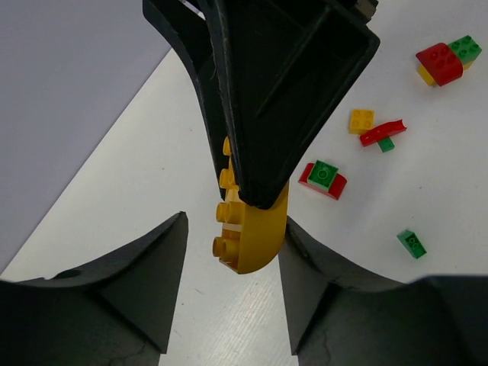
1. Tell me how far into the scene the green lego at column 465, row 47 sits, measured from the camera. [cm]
41.3 cm
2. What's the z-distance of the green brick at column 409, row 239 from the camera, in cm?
38.2 cm
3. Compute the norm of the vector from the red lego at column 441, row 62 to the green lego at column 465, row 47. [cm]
3.8 cm
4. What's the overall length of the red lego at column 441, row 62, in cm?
5.8 cm
